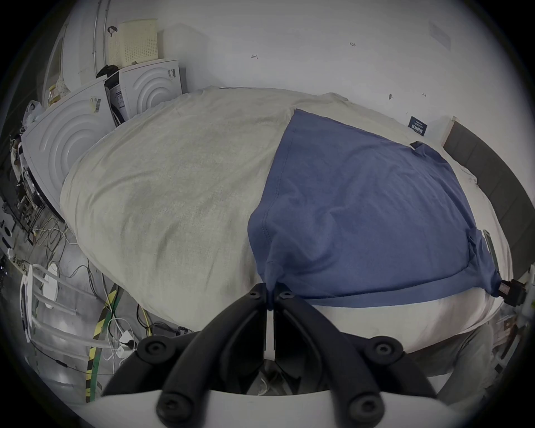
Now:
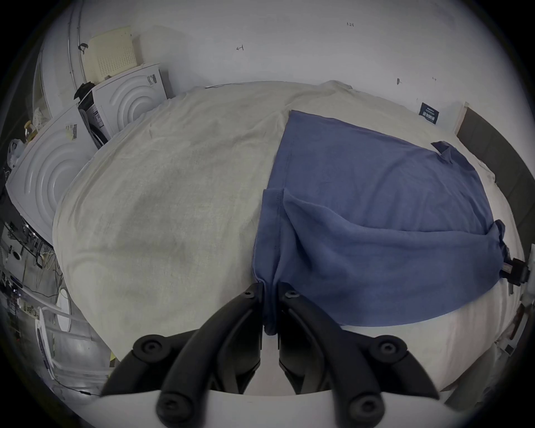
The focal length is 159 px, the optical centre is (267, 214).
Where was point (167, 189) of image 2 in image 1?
[208, 140]
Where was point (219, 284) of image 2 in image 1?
[251, 180]
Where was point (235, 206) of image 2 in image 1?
[260, 149]
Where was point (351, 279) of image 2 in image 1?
[335, 186]
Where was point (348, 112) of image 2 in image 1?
[340, 116]
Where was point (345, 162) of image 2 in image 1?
[332, 139]
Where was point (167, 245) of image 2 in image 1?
[211, 164]
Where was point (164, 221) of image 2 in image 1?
[208, 154]
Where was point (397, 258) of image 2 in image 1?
[367, 186]
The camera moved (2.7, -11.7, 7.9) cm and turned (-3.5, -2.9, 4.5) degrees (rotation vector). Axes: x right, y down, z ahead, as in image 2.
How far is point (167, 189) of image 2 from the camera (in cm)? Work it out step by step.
In image 1: (208, 140)
Lens distortion: too large to triangulate
Depth by eye ≈ 19.3 cm
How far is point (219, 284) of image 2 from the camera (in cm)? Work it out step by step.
In image 1: (251, 180)
Lens distortion: too large to triangulate
Depth by eye ≈ 12.6 cm
